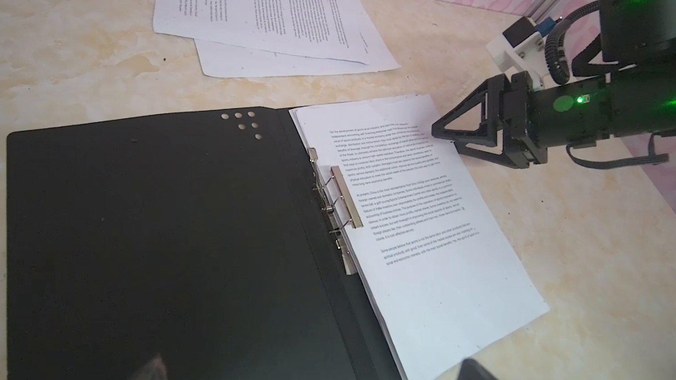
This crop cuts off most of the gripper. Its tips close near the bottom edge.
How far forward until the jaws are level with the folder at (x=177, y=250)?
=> 16 cm in the pointing direction.
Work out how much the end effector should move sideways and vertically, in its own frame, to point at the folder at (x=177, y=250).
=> You'd move 11 cm to the left and 6 cm down.
